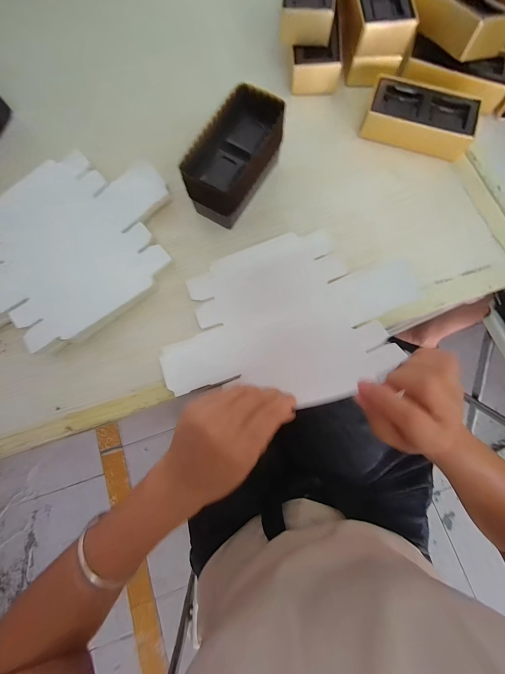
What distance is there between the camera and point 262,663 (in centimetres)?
18.4

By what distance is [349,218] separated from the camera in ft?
1.024

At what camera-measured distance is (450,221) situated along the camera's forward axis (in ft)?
1.022

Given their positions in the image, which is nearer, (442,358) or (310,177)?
(442,358)

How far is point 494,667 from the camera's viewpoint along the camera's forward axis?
0.167 m

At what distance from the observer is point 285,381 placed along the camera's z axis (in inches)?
12.08

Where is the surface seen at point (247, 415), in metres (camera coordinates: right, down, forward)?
(-0.004, 0.055, 0.199)

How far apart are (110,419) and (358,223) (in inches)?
12.82

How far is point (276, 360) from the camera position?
1.011 ft

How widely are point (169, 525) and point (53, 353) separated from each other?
0.625 feet

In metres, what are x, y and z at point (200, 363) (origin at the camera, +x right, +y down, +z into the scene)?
(-0.051, 0.026, 0.278)

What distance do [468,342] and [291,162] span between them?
78.4cm

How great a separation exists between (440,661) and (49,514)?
1105 mm

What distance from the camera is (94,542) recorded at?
0.728 feet

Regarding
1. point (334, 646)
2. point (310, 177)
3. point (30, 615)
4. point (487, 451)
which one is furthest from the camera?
point (310, 177)

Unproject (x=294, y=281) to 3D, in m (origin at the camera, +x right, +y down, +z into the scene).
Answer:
(0.045, -0.060, 0.304)

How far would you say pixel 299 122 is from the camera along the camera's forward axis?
0.347 m

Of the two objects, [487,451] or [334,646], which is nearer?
[334,646]

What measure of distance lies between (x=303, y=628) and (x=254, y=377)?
194 mm

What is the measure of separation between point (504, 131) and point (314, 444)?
0.448m

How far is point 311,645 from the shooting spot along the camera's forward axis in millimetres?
190

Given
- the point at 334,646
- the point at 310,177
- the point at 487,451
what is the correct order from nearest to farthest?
the point at 334,646 < the point at 487,451 < the point at 310,177

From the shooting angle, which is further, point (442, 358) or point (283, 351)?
point (283, 351)
